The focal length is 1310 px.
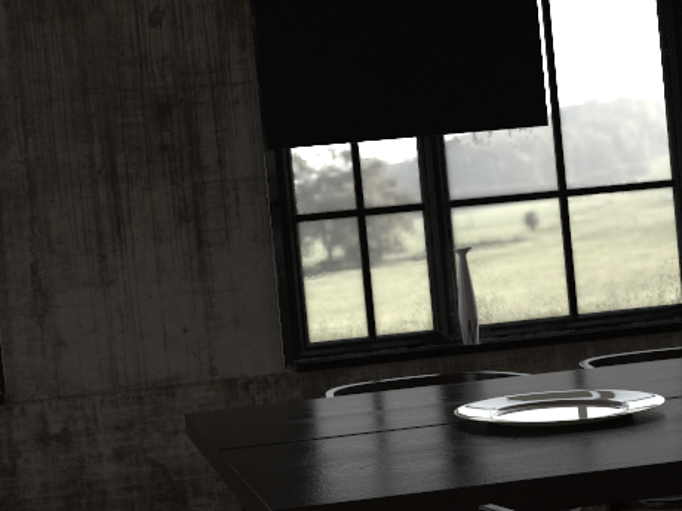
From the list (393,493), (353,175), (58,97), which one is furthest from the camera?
(353,175)

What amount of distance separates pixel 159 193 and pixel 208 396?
85 cm

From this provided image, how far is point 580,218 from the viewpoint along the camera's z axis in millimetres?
5814

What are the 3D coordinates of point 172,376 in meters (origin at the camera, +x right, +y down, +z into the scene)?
(-0.69, 0.50, 5.32)

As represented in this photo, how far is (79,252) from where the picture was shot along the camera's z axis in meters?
5.23

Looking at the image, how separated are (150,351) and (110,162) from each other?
788 millimetres

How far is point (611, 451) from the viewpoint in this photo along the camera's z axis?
2.90 m

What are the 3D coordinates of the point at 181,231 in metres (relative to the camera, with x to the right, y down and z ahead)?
(-0.65, -0.10, 5.33)

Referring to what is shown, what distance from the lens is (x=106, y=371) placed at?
5.26 meters

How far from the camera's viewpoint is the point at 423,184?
18.6ft

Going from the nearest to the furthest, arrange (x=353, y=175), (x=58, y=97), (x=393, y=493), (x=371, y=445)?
(x=393, y=493), (x=371, y=445), (x=58, y=97), (x=353, y=175)

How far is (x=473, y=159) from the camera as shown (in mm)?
5708

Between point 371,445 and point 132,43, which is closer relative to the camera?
point 371,445

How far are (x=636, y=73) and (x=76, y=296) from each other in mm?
2610

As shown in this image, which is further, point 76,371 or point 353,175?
point 353,175

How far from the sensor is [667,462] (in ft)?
8.94

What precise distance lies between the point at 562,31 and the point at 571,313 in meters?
1.22

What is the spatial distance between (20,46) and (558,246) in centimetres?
243

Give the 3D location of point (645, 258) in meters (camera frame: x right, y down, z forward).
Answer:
(1.32, 0.01, 5.88)

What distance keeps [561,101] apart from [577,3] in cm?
43

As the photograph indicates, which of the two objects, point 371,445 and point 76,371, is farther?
point 76,371

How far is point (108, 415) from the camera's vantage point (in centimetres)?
526

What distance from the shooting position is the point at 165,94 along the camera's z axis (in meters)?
5.31
